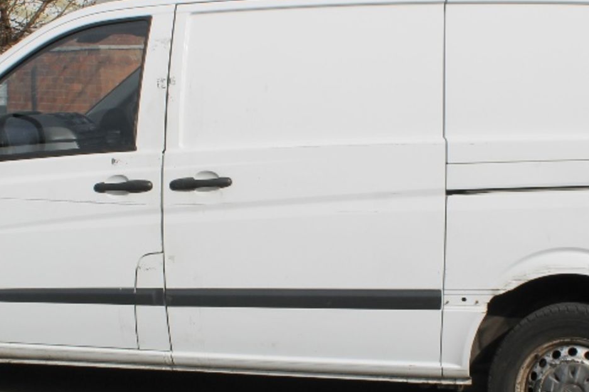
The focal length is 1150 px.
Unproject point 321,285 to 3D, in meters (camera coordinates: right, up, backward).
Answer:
(0.12, -0.40, -5.21)

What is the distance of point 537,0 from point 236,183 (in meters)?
1.56

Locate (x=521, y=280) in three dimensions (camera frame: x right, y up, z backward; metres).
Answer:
(0.98, -0.37, -4.97)

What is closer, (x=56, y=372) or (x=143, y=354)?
(x=143, y=354)

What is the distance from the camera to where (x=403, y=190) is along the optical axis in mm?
5046

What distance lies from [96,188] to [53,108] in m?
0.64

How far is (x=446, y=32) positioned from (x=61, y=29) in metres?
1.95

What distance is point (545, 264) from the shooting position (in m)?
4.91

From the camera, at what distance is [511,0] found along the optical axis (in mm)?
5035

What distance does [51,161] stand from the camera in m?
5.63

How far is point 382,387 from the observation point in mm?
6504

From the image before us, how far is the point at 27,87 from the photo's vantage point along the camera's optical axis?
5.85m

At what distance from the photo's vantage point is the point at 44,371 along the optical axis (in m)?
6.95

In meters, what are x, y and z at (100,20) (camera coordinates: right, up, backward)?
(-0.96, 0.87, -5.70)

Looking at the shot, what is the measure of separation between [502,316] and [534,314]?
7.8 inches

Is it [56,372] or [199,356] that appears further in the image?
[56,372]

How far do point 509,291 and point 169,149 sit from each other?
1.69 metres

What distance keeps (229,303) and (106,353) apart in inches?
28.8

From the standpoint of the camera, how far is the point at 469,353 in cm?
513

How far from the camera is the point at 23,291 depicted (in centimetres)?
570
